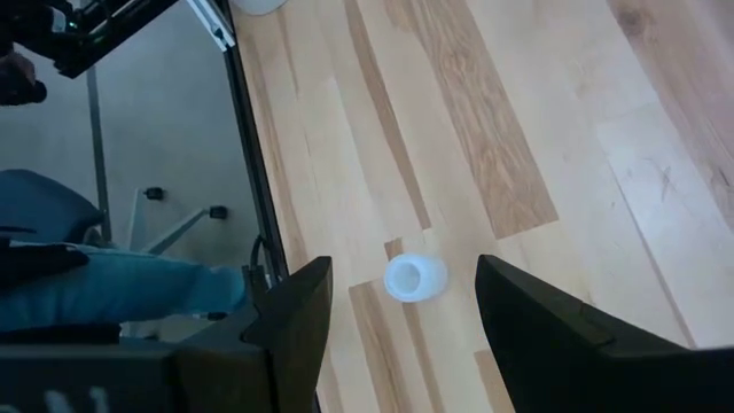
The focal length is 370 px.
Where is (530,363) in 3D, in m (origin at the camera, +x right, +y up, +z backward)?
(0.033, -0.031, -0.076)

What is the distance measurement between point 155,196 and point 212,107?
1.405ft

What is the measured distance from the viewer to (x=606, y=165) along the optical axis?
260 millimetres

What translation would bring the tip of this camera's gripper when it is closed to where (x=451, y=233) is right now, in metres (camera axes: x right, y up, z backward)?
(0.054, 0.000, -0.186)

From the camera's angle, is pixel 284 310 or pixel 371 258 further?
pixel 371 258

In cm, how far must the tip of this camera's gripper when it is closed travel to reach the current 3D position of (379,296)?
21.0

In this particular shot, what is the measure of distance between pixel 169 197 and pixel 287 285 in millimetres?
1628

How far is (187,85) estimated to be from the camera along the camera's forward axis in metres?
1.55

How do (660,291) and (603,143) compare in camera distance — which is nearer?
(660,291)

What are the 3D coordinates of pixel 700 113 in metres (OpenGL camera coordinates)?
(0.218, 0.064, -0.243)

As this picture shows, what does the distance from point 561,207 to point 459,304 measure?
104 millimetres

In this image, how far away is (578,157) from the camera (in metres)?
0.27

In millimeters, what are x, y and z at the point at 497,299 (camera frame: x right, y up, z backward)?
(31, -22, -90)

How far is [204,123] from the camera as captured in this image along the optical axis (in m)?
1.48

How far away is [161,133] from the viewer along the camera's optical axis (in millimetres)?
1575

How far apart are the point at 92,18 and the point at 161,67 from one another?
1.30 m

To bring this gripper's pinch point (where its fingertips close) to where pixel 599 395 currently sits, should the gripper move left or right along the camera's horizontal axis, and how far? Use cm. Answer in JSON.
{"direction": "right", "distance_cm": 2.4}

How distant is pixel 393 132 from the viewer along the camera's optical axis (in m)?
0.33

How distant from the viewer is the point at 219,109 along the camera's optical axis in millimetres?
1457

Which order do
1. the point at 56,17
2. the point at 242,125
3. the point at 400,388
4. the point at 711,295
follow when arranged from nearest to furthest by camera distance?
the point at 711,295, the point at 400,388, the point at 242,125, the point at 56,17

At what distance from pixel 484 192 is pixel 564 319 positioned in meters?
0.23

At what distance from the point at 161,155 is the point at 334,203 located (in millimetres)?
1499

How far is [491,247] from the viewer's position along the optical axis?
28.3 cm

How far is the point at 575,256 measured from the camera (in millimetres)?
260

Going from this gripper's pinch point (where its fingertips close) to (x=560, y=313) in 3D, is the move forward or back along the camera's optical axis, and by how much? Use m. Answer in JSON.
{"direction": "back", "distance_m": 0.041}

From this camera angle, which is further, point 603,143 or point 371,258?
point 371,258

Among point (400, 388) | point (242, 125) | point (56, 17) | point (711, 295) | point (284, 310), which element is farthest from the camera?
point (56, 17)
